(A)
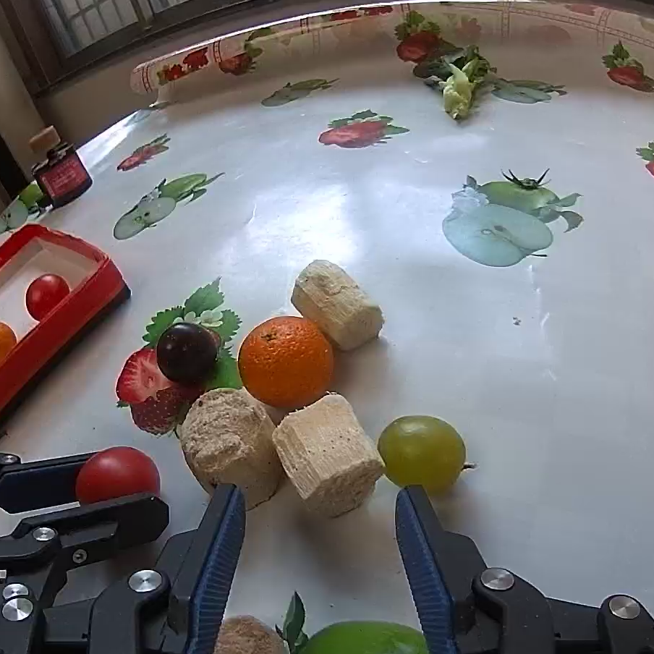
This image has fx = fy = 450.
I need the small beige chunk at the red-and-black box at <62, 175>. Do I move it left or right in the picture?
Left
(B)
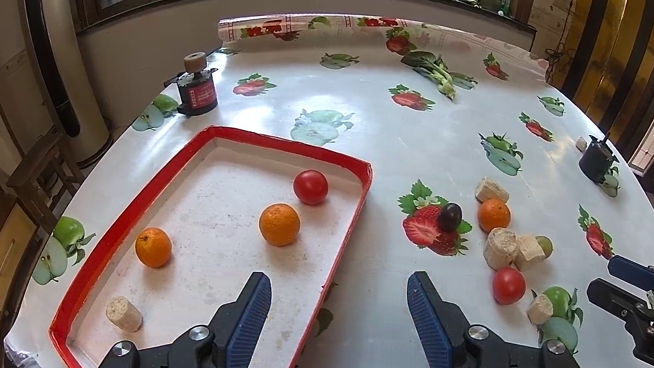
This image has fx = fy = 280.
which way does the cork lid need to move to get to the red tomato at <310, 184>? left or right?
Right
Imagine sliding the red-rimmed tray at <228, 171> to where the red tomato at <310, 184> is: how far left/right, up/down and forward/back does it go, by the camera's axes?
Right 0.097 metres, down 0.018 metres and back 0.042 metres
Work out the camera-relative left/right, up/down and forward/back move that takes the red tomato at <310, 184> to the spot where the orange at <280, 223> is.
Left 0.021 metres, down 0.034 metres and back 0.035 metres
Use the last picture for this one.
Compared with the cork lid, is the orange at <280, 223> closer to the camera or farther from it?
Closer
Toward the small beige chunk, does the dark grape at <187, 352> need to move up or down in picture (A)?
Down
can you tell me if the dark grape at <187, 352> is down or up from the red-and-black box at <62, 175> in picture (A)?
Down
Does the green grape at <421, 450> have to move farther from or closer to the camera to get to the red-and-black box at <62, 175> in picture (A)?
Farther
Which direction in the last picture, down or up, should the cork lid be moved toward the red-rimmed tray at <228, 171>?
Down
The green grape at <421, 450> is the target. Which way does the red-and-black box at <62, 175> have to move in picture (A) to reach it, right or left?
Right
